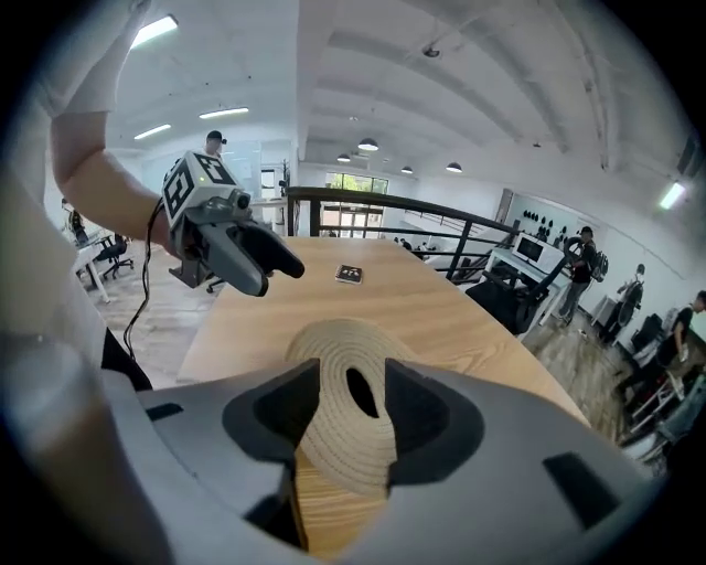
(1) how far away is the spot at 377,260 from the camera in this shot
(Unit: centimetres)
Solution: The camera is separated from the spot at 377,260 by 70.3 cm.
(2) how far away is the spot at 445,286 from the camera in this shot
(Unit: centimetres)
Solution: The camera is separated from the spot at 445,286 by 57.9 cm.
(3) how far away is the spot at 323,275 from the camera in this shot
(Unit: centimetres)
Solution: The camera is separated from the spot at 323,275 by 54.9 cm.
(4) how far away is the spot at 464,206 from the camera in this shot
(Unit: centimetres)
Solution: The camera is separated from the spot at 464,206 by 532.3 cm.
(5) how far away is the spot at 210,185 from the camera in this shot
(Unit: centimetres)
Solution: The camera is separated from the spot at 210,185 by 14.7 cm.
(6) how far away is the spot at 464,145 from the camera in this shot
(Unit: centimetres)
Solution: The camera is separated from the spot at 464,145 by 417.4 cm.
